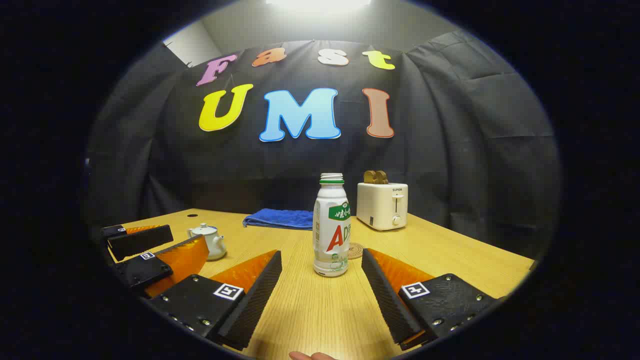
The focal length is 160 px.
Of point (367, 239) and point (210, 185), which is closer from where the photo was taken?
point (367, 239)

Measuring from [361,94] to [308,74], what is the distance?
0.29 m

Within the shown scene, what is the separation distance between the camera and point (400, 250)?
0.32 meters

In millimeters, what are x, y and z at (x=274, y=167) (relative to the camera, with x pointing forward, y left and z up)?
(635, 195, 78)

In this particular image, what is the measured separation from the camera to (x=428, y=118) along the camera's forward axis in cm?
58.1

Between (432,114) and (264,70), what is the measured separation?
894mm

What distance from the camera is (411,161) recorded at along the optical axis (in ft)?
2.17

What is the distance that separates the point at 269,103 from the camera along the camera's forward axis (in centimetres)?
60.6

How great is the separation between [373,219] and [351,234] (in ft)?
0.29

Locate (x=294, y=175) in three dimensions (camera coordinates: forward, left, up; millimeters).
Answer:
(644, 111, 40)

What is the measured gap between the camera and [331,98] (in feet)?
2.02

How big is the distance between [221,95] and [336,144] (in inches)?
26.57

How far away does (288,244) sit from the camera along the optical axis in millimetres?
383

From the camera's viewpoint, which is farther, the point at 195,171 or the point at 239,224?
the point at 195,171

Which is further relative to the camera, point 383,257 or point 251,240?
point 251,240

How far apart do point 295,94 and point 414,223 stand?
0.79 meters

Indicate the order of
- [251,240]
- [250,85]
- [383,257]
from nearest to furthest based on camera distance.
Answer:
[383,257]
[251,240]
[250,85]

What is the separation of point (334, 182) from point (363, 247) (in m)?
0.24

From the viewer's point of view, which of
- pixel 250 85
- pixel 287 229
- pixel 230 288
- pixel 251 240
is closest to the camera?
pixel 230 288

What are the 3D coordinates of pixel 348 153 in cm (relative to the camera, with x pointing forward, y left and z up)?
(64.3, -11.1, 14.4)

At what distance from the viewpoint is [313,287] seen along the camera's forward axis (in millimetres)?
208

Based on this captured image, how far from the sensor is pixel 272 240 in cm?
39.8

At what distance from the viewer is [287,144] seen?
0.62m
